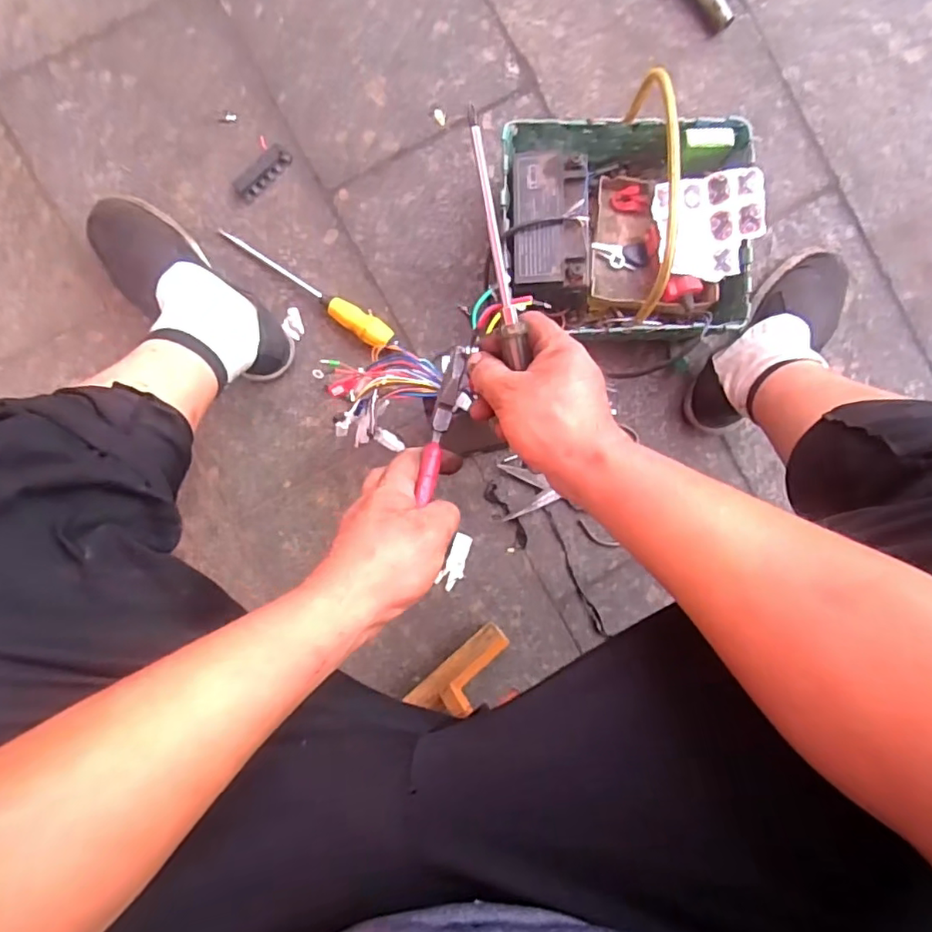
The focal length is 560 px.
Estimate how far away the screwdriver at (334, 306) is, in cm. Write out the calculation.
Edges: (220, 230), (381, 350)
Real span across the line of sight ≈ 24.7 cm
Span in the image = sqrt((381 - 220)^2 + (350 - 230)^2) = 201 px
Depth = focal length * real span / span in the image = 560 * 24.7 / 201 = 68.8 cm
